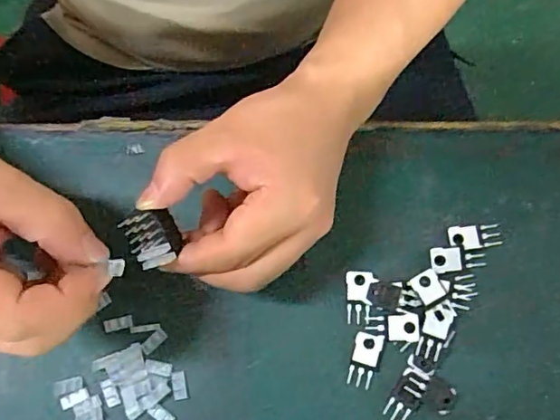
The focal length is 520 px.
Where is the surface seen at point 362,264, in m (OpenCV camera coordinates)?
(0.049, 0.033, 0.314)

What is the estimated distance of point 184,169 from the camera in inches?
10.20

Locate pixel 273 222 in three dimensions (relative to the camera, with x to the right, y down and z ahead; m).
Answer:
(-0.003, 0.006, 0.253)

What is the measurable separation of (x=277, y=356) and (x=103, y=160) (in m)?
0.17

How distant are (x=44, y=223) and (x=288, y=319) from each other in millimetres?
148

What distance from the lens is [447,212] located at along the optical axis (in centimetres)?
32.2

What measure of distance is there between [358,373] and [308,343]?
0.03 metres

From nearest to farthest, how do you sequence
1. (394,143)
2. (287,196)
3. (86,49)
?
1. (287,196)
2. (394,143)
3. (86,49)

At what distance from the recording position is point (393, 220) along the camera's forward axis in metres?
0.32

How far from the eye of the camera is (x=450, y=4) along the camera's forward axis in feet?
1.03

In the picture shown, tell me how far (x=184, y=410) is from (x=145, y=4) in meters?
0.27

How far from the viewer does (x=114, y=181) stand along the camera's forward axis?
337 mm

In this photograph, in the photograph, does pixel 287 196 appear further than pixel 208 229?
No

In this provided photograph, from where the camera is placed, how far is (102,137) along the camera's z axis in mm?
345

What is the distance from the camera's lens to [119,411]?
30.6 cm

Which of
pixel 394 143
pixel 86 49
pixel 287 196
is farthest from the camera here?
pixel 86 49

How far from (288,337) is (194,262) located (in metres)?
0.08

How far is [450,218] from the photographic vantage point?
0.32 meters

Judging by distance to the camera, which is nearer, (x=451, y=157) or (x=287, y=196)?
(x=287, y=196)

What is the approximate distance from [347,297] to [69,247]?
0.16 m

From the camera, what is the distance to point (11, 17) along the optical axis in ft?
3.97

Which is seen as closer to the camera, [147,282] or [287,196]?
[287,196]

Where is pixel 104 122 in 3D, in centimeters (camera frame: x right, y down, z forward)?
(-11.6, -5.8, 34.9)
